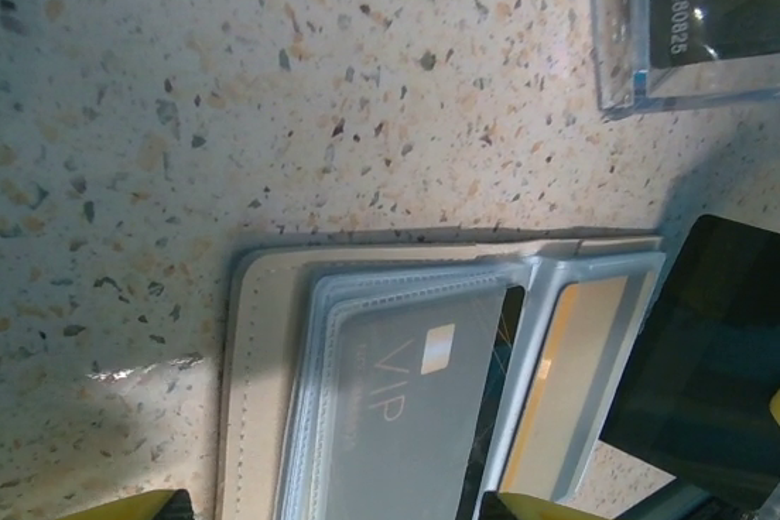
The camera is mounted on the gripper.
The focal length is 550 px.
As viewed by the camera, the gripper fingers sit, relative to the dark VIP card near (705, 20), on the left.
The side of the image the grey VIP card near (410, 363) must move toward to reach the dark VIP card near (705, 20) is the right.
the on-screen vertical direction for getting the grey VIP card near (410, 363) to the dark VIP card near (705, 20) is up
